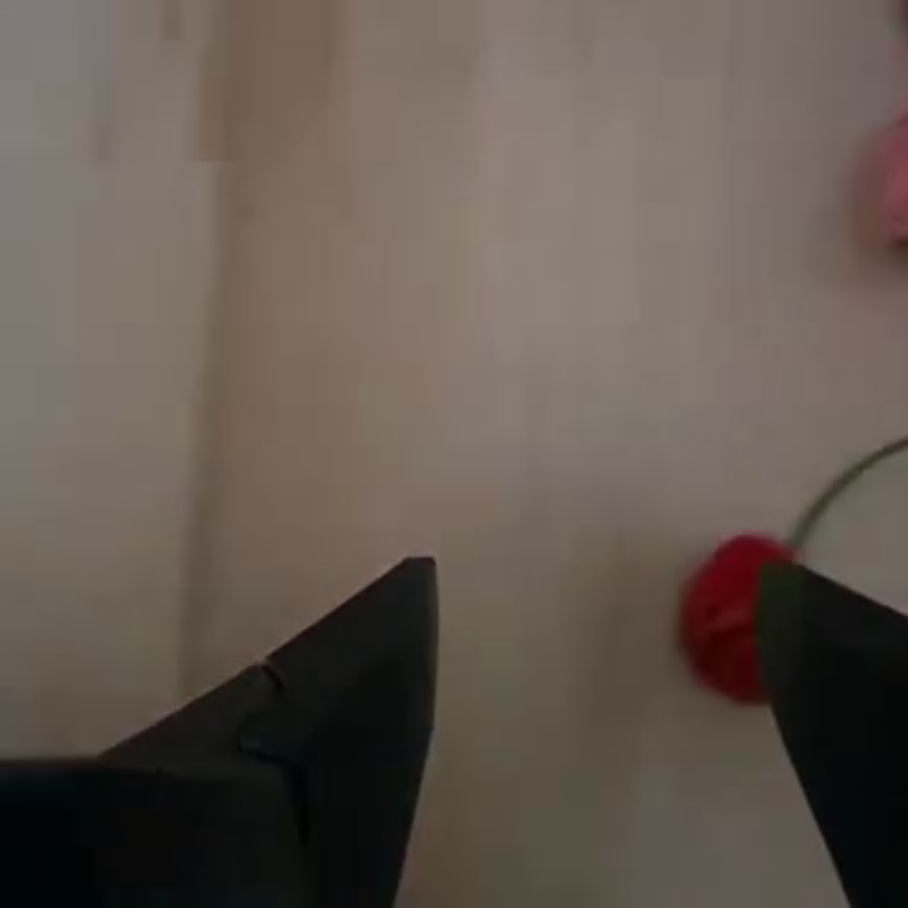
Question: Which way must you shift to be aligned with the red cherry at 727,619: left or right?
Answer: Should be right.

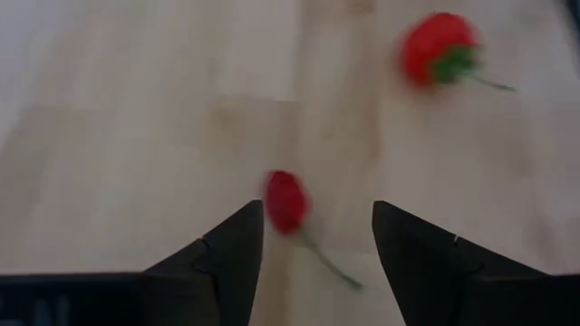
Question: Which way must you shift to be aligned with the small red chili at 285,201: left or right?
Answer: Should be left.

